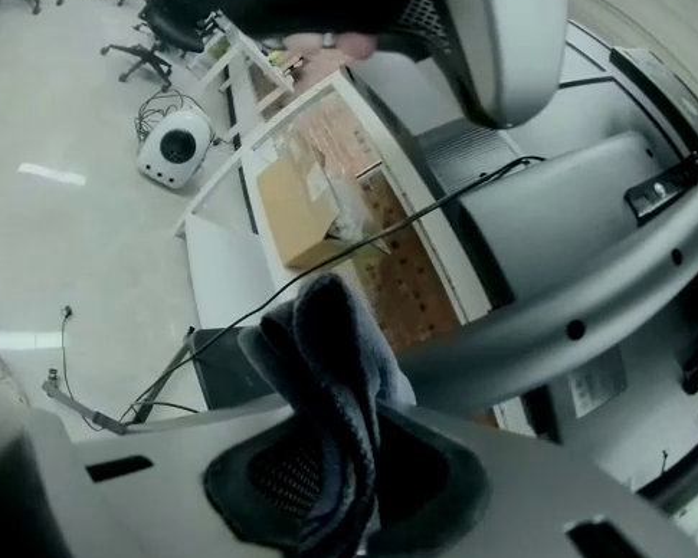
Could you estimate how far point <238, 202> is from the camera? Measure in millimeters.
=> Point <238, 202> sits 1402 mm from the camera.
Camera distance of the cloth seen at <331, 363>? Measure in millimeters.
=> The cloth seen at <331, 363> lies at roughly 78 mm from the camera.
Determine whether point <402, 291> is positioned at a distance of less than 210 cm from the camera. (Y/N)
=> Y.
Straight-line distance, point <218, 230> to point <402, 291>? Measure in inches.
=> Point <218, 230> and point <402, 291> sit about 37.3 in from each other.
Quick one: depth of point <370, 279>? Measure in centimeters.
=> In this image, the depth of point <370, 279> is roughly 115.3 cm.
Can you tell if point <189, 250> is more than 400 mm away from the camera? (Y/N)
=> Y.
